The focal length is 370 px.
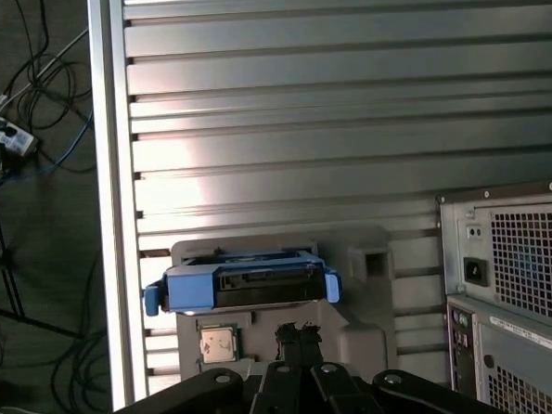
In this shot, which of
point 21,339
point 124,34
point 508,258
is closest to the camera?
point 508,258

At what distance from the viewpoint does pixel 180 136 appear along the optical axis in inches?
14.78

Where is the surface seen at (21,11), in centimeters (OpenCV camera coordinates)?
(-83.8, -64.4, 118.9)

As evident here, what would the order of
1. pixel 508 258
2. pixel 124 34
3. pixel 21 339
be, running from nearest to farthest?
pixel 508 258 → pixel 124 34 → pixel 21 339

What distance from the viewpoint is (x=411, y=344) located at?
1.237 ft

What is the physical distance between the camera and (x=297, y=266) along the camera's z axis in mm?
230

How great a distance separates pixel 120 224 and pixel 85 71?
3.444 feet

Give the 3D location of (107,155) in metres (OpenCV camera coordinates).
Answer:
(-0.172, -0.052, 0.369)

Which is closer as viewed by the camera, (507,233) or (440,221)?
(507,233)

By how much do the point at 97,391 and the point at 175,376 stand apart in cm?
103.4

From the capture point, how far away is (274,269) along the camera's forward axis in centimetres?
22.6

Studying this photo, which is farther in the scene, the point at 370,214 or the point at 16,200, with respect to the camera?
the point at 16,200

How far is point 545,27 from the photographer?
0.395 meters

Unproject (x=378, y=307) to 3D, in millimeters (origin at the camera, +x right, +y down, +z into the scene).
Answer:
(103, 102, 372)

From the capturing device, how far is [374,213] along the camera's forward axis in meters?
0.380

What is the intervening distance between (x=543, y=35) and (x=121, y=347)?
550 mm

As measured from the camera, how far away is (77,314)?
45.92 inches

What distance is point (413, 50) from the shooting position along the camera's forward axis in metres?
0.388

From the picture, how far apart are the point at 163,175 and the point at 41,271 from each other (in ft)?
3.428

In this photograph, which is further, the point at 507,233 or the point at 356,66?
the point at 356,66

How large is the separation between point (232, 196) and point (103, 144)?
141 millimetres

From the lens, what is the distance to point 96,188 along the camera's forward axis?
1.181m

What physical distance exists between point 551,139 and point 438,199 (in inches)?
5.61
